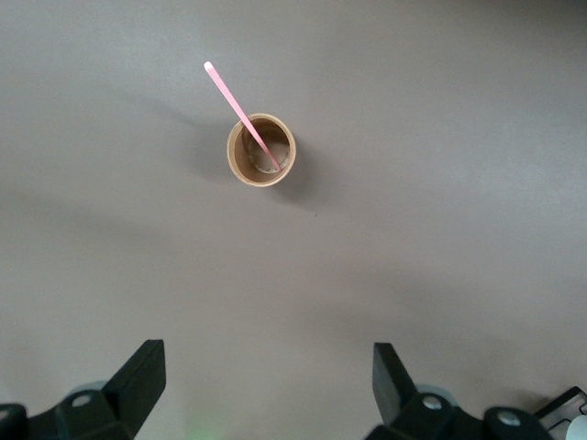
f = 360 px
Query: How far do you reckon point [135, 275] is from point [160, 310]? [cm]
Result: 7.1 cm
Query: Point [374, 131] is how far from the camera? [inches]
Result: 20.5 in
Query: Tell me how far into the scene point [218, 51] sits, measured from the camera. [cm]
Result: 50.2 cm
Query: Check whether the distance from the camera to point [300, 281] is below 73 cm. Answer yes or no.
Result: Yes
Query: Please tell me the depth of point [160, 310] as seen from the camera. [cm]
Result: 58.6 cm
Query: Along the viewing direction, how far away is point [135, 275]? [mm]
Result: 574 mm
